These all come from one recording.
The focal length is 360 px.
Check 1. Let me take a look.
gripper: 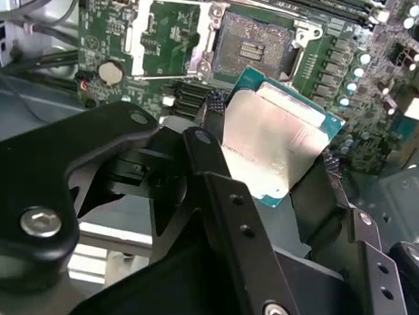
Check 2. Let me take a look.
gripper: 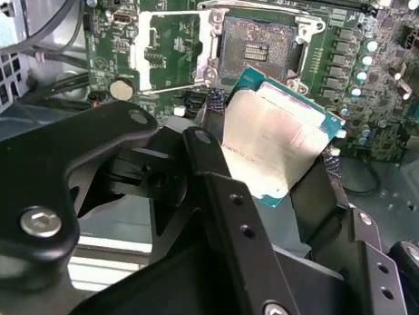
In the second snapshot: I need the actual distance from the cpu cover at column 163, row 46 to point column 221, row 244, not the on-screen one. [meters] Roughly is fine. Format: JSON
{"answer_m": 0.26}
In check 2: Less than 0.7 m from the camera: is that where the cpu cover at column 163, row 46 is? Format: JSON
{"answer": true}
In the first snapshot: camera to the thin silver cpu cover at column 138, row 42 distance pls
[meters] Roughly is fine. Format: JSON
{"answer_m": 0.26}
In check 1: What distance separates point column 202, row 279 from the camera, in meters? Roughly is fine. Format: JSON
{"answer_m": 0.07}
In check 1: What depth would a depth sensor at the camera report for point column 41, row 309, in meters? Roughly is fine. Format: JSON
{"answer_m": 0.06}
